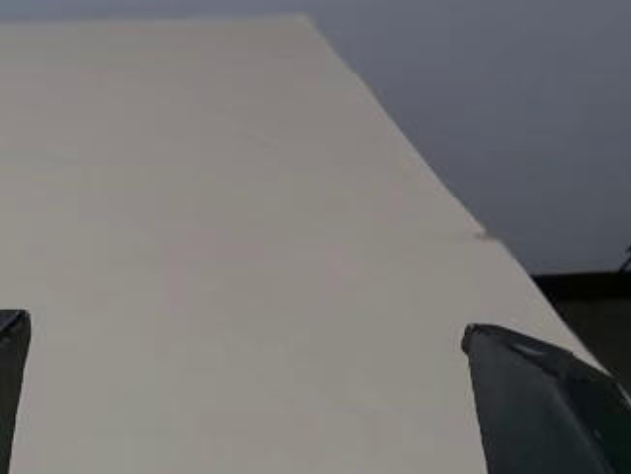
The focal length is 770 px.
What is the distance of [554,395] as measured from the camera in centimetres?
10.6

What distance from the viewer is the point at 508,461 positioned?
11.4 cm

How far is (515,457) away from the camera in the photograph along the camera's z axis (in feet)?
0.368

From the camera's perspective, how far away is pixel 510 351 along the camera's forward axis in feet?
0.382

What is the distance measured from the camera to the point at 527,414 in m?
0.111

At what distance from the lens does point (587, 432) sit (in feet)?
0.319

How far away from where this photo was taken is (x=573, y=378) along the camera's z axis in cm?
10.8

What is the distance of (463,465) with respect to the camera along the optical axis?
0.989ft
